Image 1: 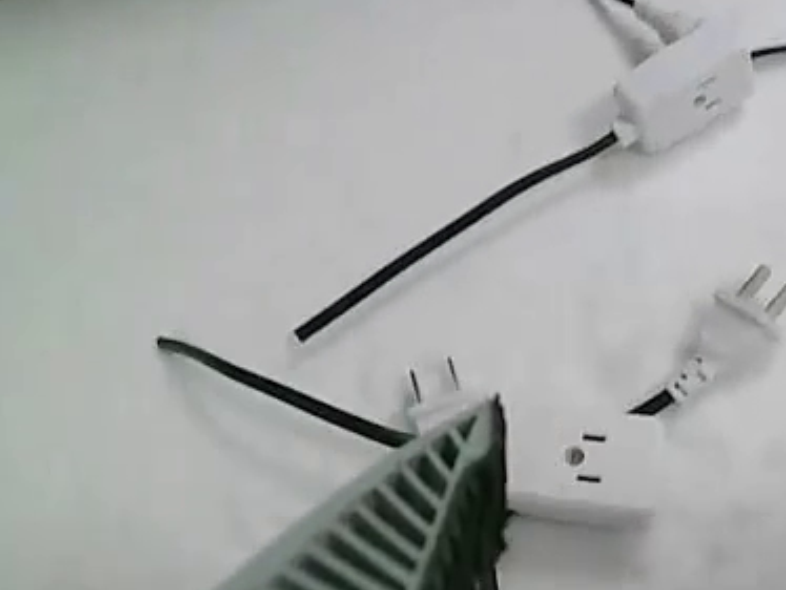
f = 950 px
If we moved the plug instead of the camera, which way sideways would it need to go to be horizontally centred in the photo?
Left
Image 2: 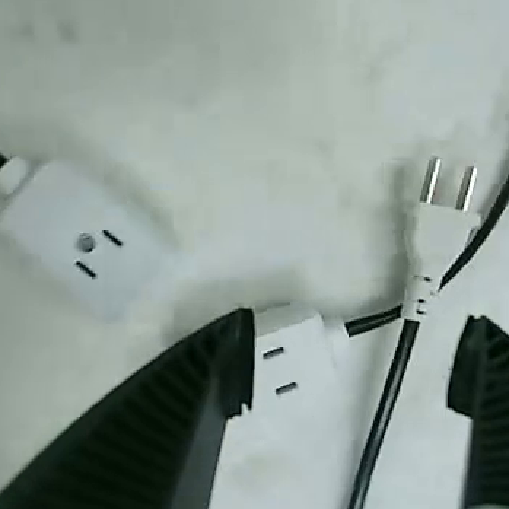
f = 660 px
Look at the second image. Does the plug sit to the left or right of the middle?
Left
